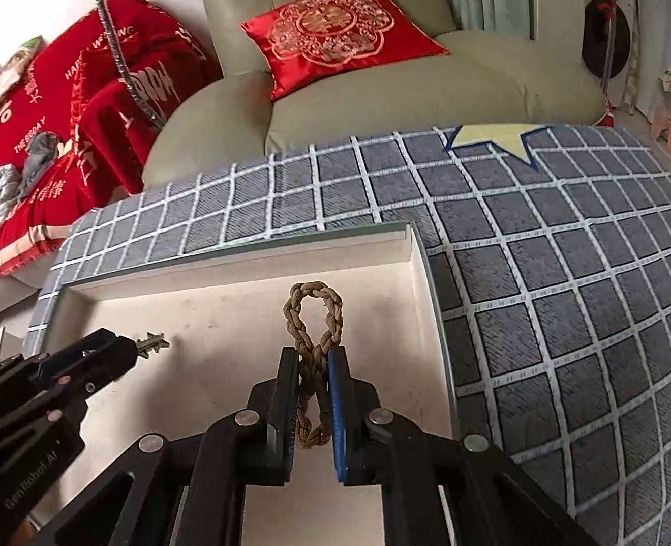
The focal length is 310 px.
Let me know whether the spot at (136, 379) is farther from the camera than 9cm.
yes

From where the camera sits, does the spot at (342, 490) lie nearer than the spot at (533, 220)?
yes

how far away is the spot at (518, 250) from the camera in this shot
18cm.

How much extra depth does the spot at (202, 319) have over the spot at (555, 315)?
Estimated 4cm.

So is the spot at (266, 88) further from the camera than 140cm, would you say?
no

